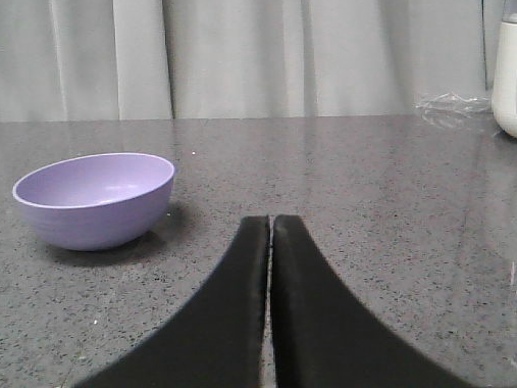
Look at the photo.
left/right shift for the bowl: 18.2 cm left
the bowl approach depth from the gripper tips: 33.9 cm
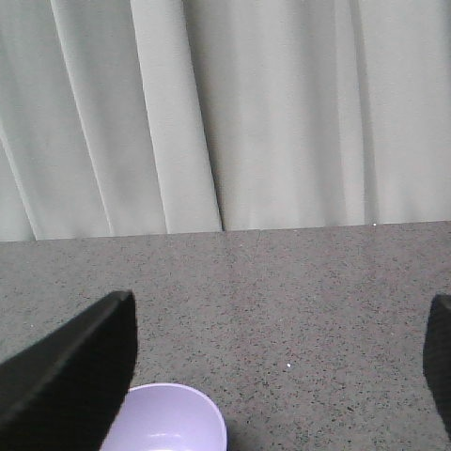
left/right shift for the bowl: 9.7 cm left
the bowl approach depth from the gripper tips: 21.0 cm
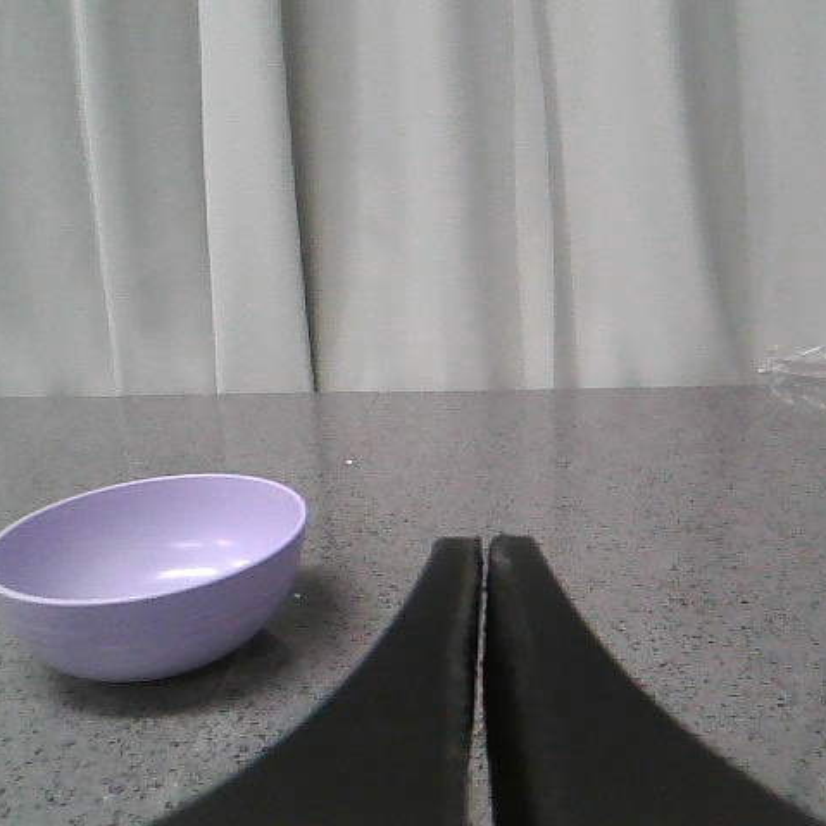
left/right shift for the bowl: 16.5 cm left
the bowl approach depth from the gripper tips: 25.9 cm
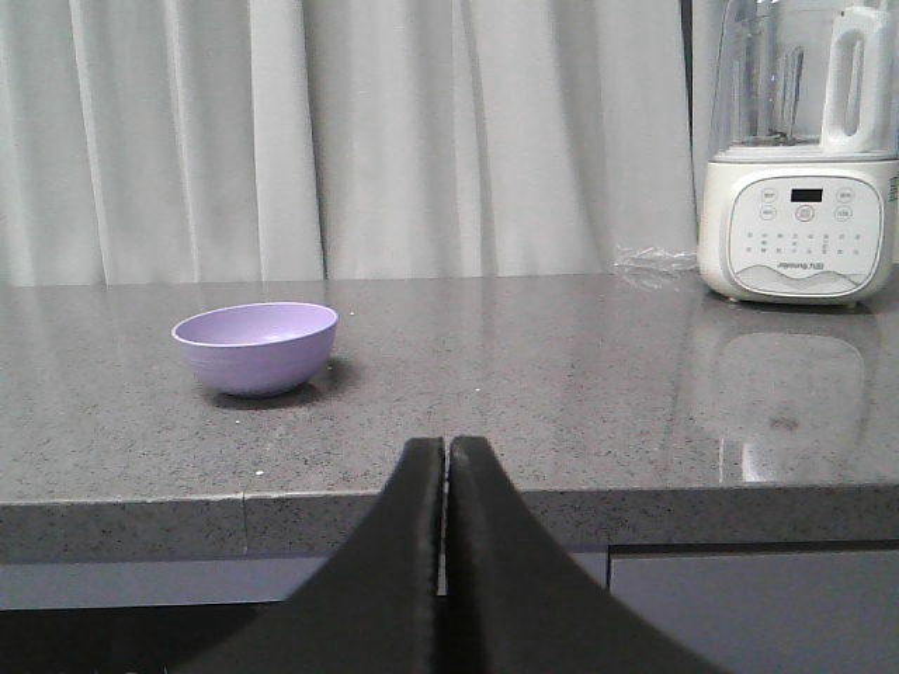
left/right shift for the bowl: 14.7 cm left
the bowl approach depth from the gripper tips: 38.3 cm
